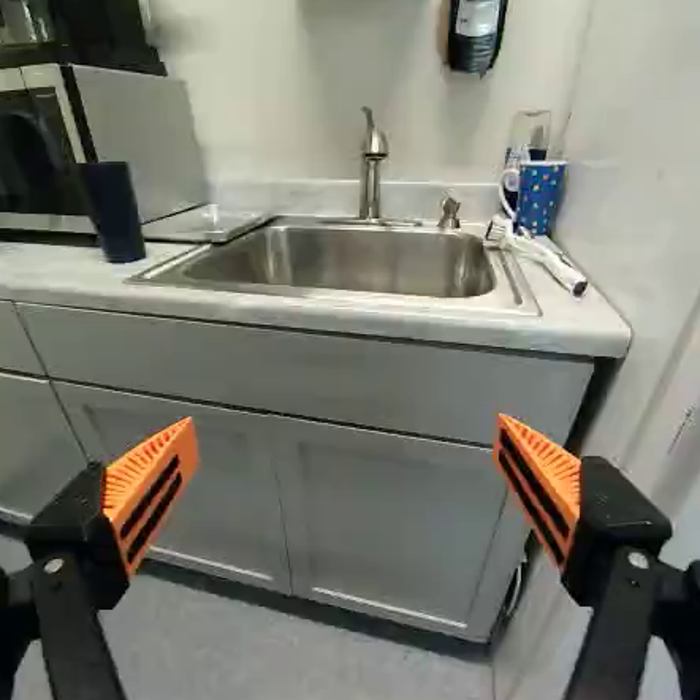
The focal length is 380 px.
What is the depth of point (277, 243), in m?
0.96
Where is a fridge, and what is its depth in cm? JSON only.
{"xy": [699, 217], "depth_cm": 34.3}
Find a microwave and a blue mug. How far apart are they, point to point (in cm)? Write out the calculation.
Microwave: at (45, 121), depth ≈ 69.3 cm
Blue mug: at (537, 178), depth ≈ 76.2 cm
Offset in the image plane ≈ 95.2 cm
Depth offset = 76.2 − 69.3 = 6.9 cm
Straight-line distance = √(offset in the image plane² + depth offset²) = √(95.2² + 6.9²) = 95.4 cm
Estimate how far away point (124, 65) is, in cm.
80.4
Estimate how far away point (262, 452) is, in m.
0.68
